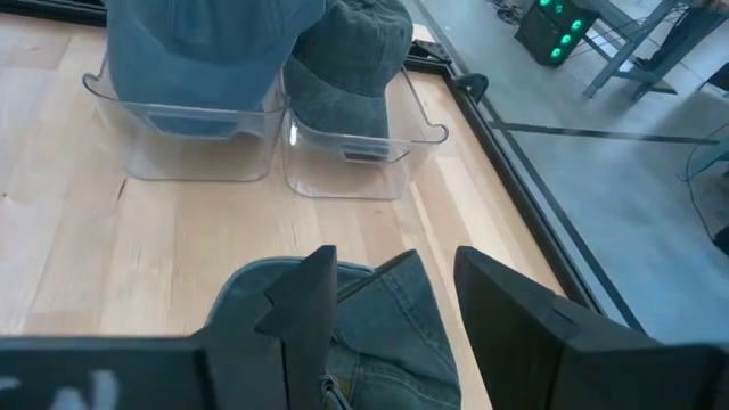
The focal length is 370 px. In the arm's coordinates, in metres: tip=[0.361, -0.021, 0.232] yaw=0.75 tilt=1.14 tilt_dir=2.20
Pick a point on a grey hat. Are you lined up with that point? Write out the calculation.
Grey hat: at (347, 73)
Going straight down, the gripper lands: below the image
Offset right in the image ≈ 0.001 m
Offset up in the image ≈ 0.350 m
Image right, in the arm's axes = (cos(yaw), sin(yaw)) = (cos(0.75), sin(0.75)) = (0.732, 0.682)
Image up, in the arm's axes = (-sin(yaw), cos(yaw)) = (-0.682, 0.732)
Move = offset right × image right + offset up × image up = 0.001 × (0.732, 0.682) + 0.350 × (-0.682, 0.732) = (-0.238, 0.257) m
New position = tip + move = (0.361, -0.021) + (-0.238, 0.257) = (0.123, 0.236) m
Length of the move = √((-0.238)² + 0.257²) = 0.350 m
Lined up (within 0.02 m)? 0.350 ≥ 0.02, so no
